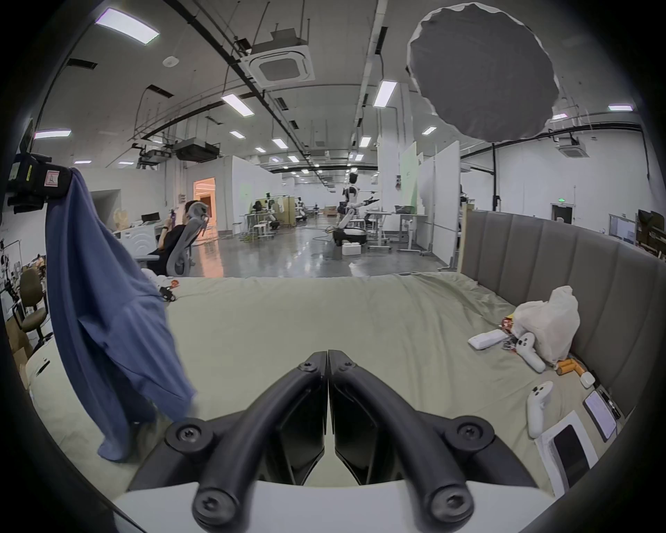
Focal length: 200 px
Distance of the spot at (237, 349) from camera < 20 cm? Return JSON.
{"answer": false}

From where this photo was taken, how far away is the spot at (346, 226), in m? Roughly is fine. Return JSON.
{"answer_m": 4.23}

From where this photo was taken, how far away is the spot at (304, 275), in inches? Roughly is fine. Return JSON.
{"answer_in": 100}

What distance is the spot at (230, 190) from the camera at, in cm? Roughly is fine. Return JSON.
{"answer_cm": 581}

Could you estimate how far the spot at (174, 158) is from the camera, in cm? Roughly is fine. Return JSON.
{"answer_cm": 496}

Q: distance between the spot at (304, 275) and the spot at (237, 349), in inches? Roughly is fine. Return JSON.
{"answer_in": 83}

